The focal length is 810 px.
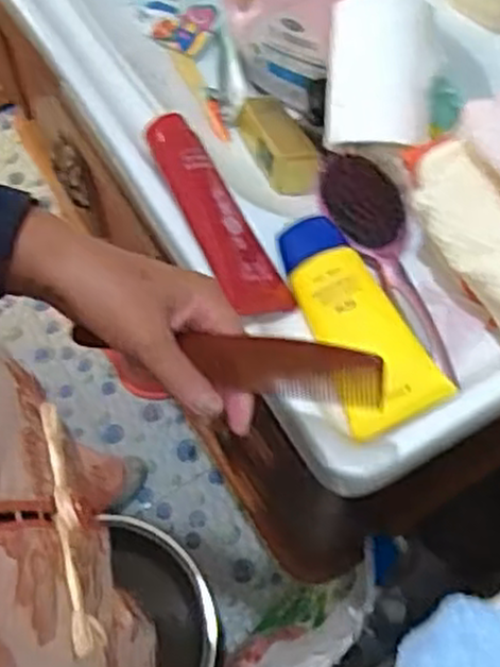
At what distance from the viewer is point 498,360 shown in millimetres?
599

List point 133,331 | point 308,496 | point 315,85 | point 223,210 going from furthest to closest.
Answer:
point 308,496, point 315,85, point 223,210, point 133,331

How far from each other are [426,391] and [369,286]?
3.33 inches

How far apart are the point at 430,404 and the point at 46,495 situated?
346mm

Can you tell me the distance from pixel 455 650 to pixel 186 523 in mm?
921

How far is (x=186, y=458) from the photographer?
1.392 m

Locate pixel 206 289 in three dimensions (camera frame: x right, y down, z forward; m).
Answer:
(-0.026, -0.026, 0.479)

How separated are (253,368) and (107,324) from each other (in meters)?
0.086

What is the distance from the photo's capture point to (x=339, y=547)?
0.992 m

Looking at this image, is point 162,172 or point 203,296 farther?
point 162,172

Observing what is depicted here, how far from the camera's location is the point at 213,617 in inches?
51.48

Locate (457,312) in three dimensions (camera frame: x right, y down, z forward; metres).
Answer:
(0.160, -0.017, 0.643)

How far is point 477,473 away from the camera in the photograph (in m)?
1.052

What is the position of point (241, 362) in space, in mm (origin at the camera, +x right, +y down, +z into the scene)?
(-5, 16, 469)

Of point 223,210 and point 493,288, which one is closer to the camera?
point 493,288

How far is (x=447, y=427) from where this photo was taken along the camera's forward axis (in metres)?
0.566

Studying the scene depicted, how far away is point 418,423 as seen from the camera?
0.565 m

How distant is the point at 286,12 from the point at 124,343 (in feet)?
1.380

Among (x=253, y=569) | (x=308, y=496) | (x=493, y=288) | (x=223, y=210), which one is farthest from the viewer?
(x=253, y=569)

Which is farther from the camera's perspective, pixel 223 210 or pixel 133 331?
pixel 223 210

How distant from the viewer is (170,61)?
89.4cm

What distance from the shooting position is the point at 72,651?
269 millimetres

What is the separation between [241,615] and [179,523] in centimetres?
16.9
